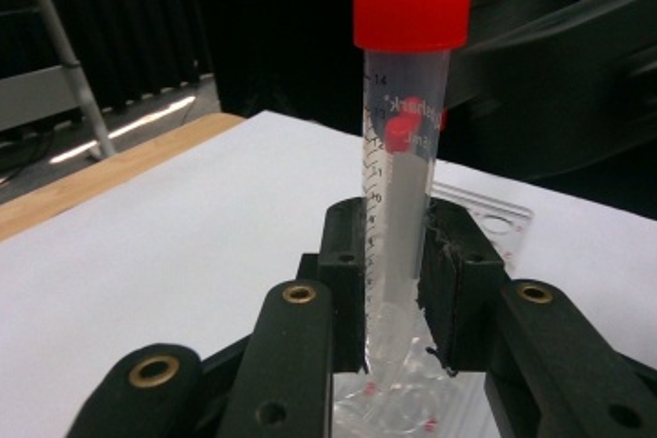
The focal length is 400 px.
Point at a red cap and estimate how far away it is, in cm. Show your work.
Location: (396, 24)
Edge pixels: (354, 26), (466, 26)
Size in the image = 466 - 354 = 112 px
Actual size ~ 1.8 cm
Distance from the camera = focal length * actual size / size in the image = 400 * 1.8 / 112 = 6.4 cm
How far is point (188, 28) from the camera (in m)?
2.15
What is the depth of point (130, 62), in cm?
198.1
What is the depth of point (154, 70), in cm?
208.6
